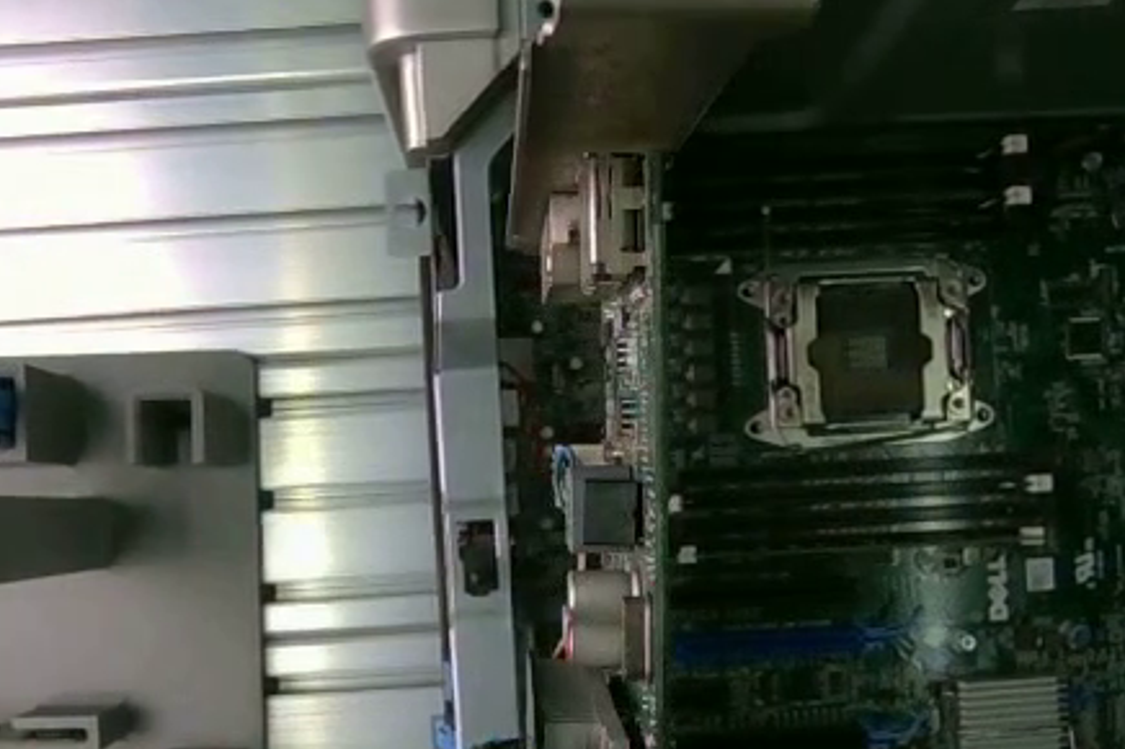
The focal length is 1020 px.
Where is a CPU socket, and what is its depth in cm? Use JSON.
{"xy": [868, 339], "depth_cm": 41.4}
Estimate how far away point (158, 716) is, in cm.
43.2
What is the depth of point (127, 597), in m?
0.432
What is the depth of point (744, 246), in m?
0.415
